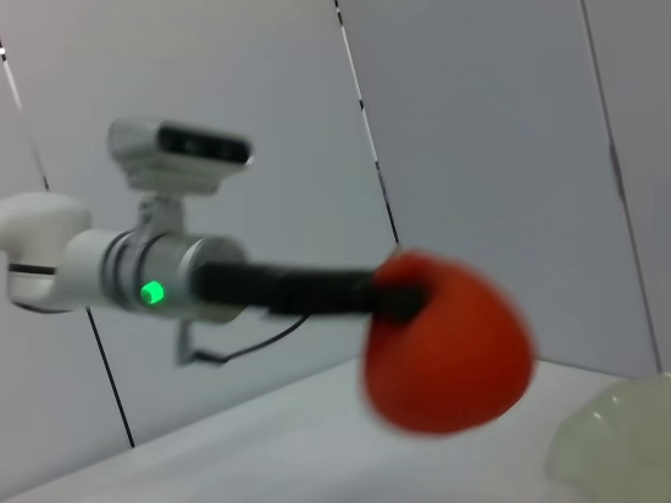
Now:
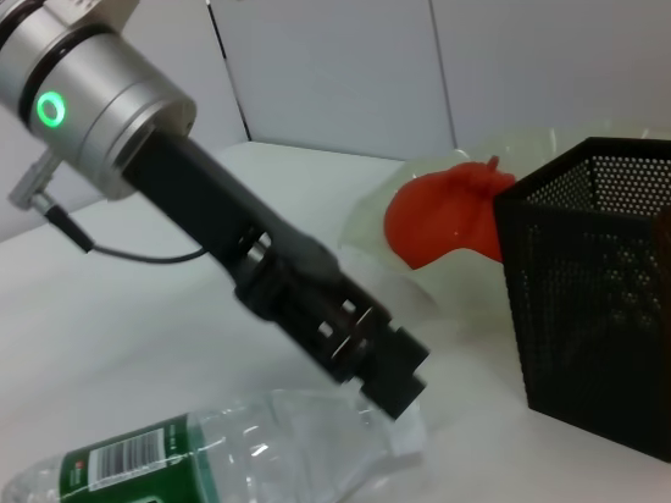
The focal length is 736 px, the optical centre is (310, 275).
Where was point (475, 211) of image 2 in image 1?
out of view
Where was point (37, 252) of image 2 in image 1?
[216, 443]
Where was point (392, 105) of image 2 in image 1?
[583, 319]
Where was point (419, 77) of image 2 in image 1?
[615, 294]
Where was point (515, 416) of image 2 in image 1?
out of view
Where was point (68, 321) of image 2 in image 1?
out of view
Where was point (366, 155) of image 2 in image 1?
[552, 366]
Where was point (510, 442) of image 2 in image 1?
out of view
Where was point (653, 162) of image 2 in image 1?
out of view
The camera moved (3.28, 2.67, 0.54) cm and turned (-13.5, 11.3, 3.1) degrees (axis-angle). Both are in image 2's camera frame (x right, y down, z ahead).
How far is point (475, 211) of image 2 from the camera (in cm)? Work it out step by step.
Match in image 1: out of view, so can't triangulate
Depth by eye ≈ 44.3 cm
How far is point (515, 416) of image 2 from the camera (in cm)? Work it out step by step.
Match in image 1: out of view, so can't triangulate
Depth by eye ≈ 35.2 cm
